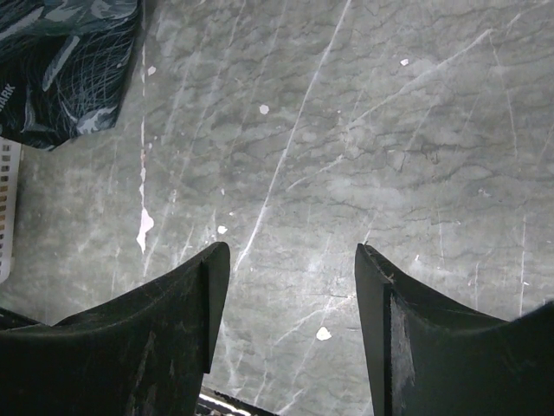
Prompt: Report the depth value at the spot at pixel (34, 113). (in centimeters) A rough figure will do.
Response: Looks like 31 cm.

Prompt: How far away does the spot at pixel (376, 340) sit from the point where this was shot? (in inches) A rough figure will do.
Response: Close to 4 in.

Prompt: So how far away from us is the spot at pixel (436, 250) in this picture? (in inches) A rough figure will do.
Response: About 8 in from the camera.

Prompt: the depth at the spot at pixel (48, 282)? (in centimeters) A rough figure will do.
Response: Close to 41 cm.

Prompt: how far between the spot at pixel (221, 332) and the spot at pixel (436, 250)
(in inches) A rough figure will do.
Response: About 7 in.

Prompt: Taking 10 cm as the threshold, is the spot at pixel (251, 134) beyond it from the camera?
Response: yes

